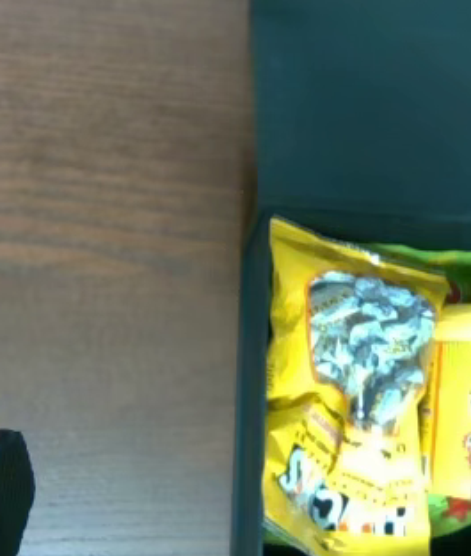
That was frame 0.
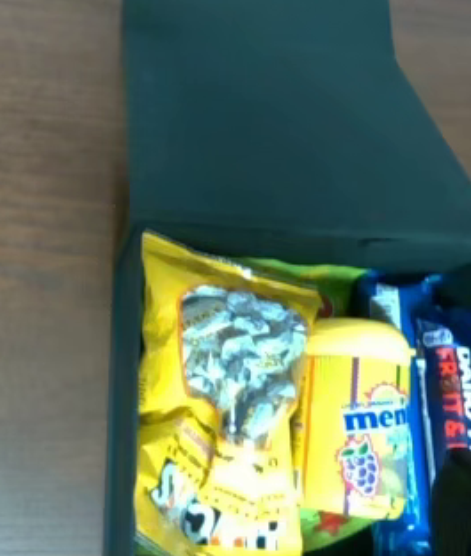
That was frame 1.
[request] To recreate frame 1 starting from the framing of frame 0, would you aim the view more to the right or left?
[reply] right
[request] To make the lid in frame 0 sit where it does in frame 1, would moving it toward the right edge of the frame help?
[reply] no
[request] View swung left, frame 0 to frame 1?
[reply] no
